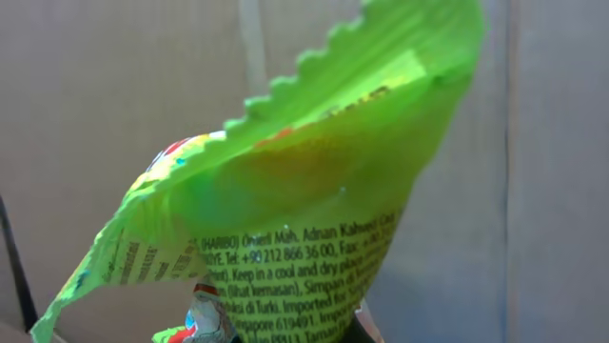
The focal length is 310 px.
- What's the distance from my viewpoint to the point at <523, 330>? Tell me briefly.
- Looks like 153 mm.
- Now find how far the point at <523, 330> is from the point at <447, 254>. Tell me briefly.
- ~50 mm
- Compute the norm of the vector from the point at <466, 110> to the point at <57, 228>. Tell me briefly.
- Looks like 485 mm.
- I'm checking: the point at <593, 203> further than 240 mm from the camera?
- no
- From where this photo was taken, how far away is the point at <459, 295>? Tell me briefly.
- Looks like 165 mm.
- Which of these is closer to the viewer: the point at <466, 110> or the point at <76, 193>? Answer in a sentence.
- I'd say the point at <466, 110>.
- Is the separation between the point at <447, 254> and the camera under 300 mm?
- yes
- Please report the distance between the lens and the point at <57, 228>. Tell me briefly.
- About 401 mm.
